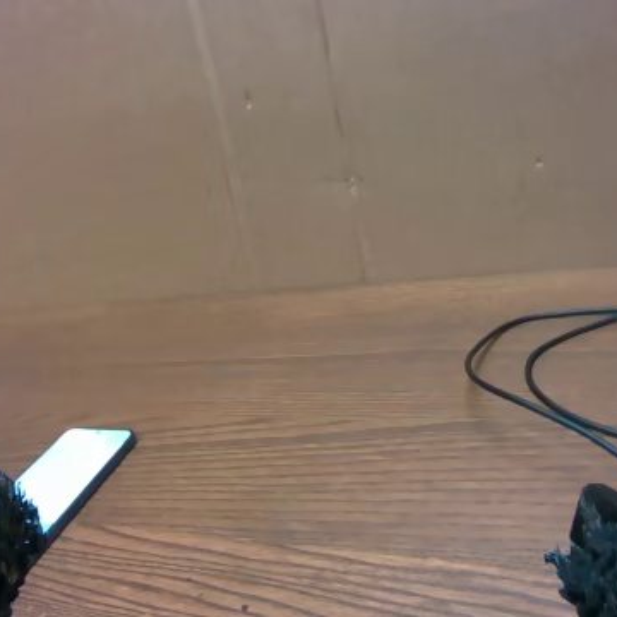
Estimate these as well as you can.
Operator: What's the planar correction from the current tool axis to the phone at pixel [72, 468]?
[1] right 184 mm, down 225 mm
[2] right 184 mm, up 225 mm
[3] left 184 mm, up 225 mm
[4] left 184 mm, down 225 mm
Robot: [4]
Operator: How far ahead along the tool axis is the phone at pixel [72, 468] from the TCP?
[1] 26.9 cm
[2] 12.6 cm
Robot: [1]
